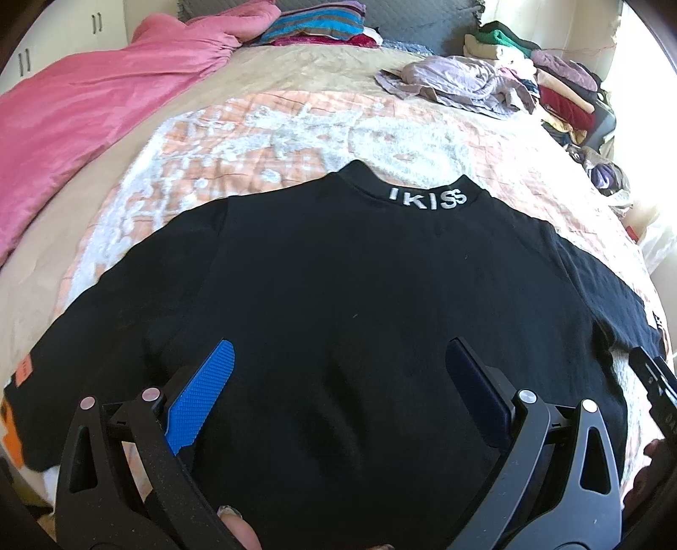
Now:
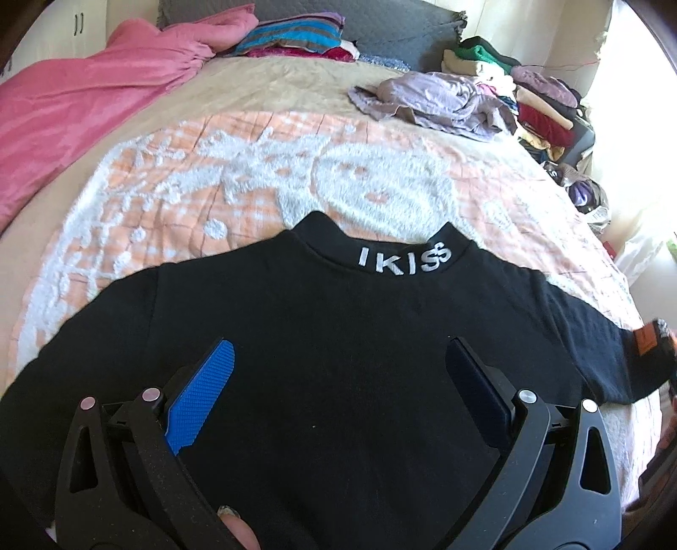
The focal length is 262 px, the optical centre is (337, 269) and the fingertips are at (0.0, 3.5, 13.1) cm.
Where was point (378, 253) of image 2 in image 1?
[405, 192]
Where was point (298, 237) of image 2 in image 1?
[341, 176]
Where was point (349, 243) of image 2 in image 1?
[382, 184]
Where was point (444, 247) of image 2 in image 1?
[461, 193]
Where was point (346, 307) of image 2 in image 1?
[381, 226]
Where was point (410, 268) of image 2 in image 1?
[432, 204]
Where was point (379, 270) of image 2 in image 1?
[407, 203]
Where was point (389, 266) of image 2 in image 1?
[415, 201]
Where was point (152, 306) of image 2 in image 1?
[221, 224]
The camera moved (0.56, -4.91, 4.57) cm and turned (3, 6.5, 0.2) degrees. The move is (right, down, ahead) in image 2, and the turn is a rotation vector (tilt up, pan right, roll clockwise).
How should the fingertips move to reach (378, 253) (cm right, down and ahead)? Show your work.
Same point in image 1: (405, 192)
Lens distortion: too large to triangulate
Depth by eye ≈ 20.2 cm
Right of the camera = (x − centre x) × depth ÷ focal length = (378 − 337) × 20.2 ÷ 262 = 3.2 cm
Down from the camera = (y − centre y) × depth ÷ focal length = (253 − 269) × 20.2 ÷ 262 = -1.2 cm
Offset = (right, down, depth) − fingertips = (3.2, -1.2, 20.2) − (0.0, 3.5, 13.1) = (3.2, -4.7, 7.1) cm
Would the fingertips close on that exact spot? no
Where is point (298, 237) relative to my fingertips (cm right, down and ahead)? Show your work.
Same point in image 1: (341, 176)
Lens distortion: too large to triangulate
Depth by eye ≈ 18.7 cm
Right of the camera = (x − centre x) × depth ÷ focal length = (298 − 337) × 18.7 ÷ 262 = -2.8 cm
Down from the camera = (y − centre y) × depth ÷ focal length = (237 − 269) × 18.7 ÷ 262 = -2.3 cm
Offset = (right, down, depth) − fingertips = (-2.8, -2.3, 18.7) − (0.0, 3.5, 13.1) = (-2.8, -5.8, 5.6) cm
Would the fingertips close on that exact spot? no
